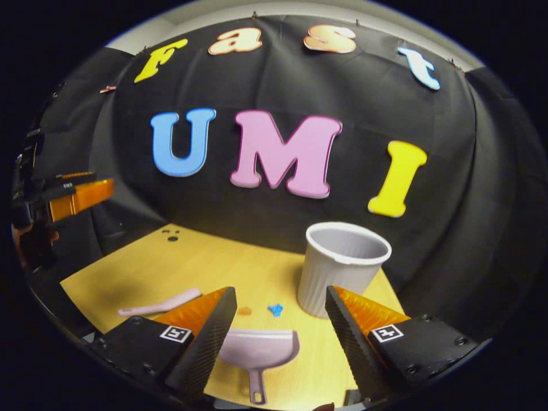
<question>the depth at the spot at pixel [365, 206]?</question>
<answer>60.0 cm</answer>
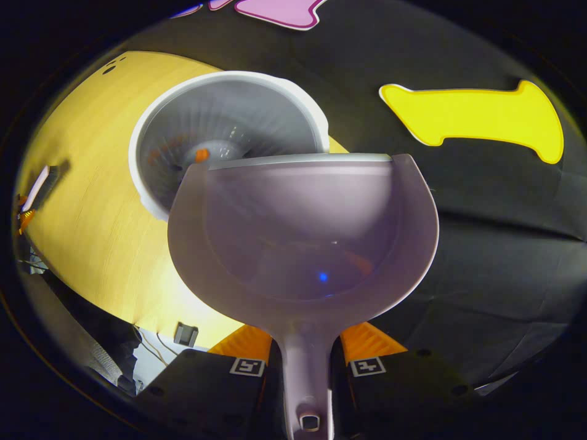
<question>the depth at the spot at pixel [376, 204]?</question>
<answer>15.9 cm</answer>
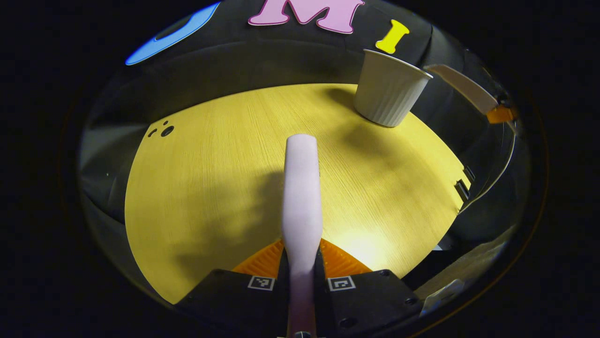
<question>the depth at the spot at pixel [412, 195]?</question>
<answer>25.1 cm</answer>
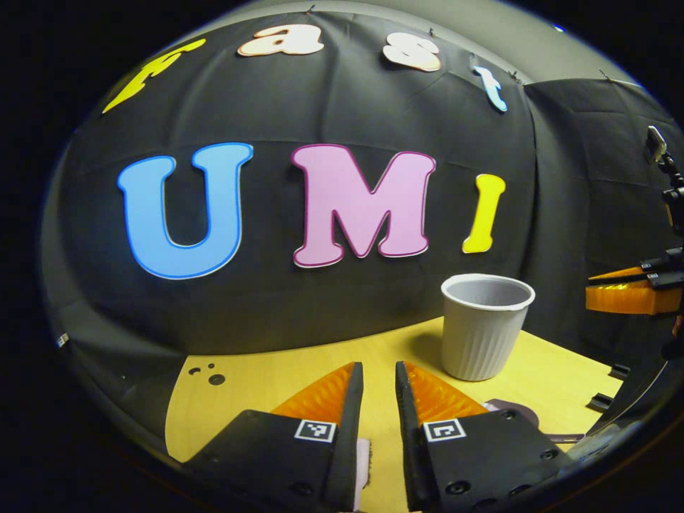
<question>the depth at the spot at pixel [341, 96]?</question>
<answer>38.0 cm</answer>
